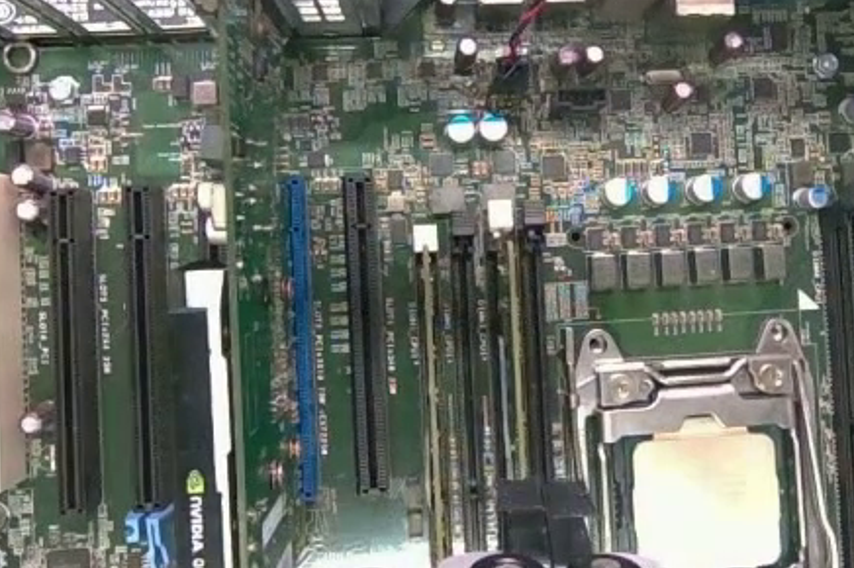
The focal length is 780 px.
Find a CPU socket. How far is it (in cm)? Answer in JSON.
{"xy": [711, 482], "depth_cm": 22.5}
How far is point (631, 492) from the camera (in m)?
0.225
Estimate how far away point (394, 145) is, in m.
0.230
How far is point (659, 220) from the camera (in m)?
0.234
